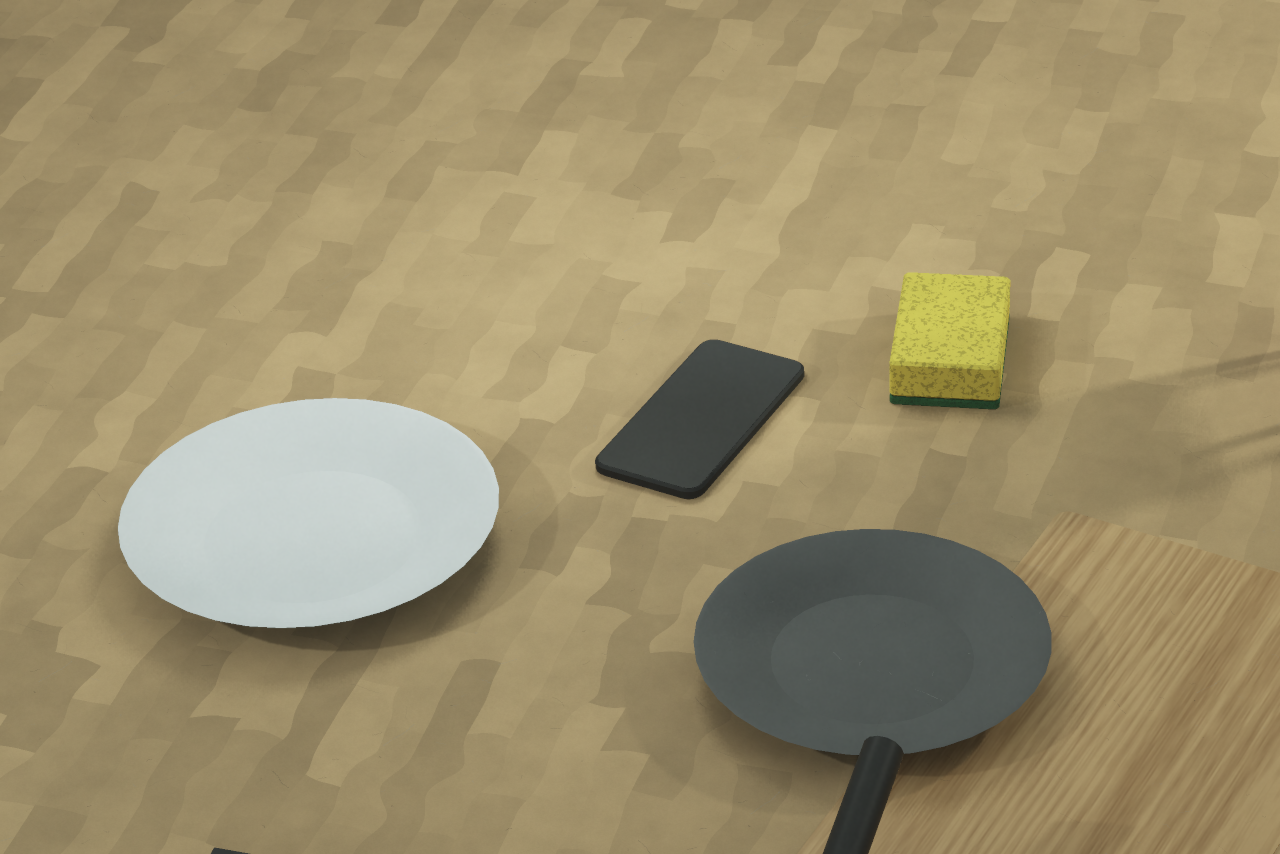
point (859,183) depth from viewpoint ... 2.26 m
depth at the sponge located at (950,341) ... 2.04 m
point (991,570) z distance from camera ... 1.87 m
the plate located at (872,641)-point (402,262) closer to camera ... The plate located at (872,641)
